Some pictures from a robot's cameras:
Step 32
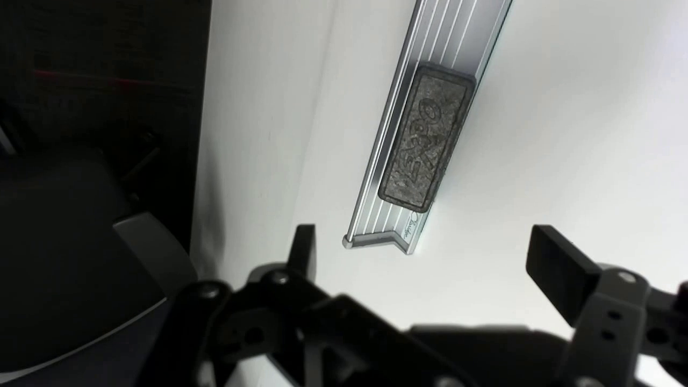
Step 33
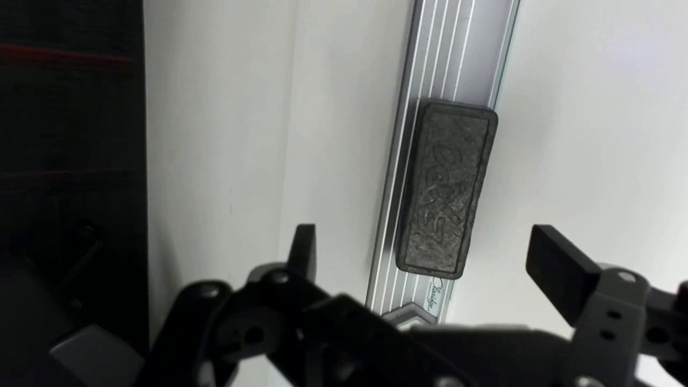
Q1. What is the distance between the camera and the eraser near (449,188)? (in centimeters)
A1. Around 28.4 cm.

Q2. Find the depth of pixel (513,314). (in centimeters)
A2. Around 31.1 cm.

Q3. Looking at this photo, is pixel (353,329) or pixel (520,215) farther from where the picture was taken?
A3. Pixel (520,215).

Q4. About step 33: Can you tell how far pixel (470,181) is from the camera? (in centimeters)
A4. Around 28.2 cm.

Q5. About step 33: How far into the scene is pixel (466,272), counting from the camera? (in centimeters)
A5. Around 34.2 cm.

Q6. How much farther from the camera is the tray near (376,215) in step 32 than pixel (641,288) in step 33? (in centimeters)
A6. 30.8 cm.

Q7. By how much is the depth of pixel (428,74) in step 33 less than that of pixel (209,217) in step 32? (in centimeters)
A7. 113.4 cm.

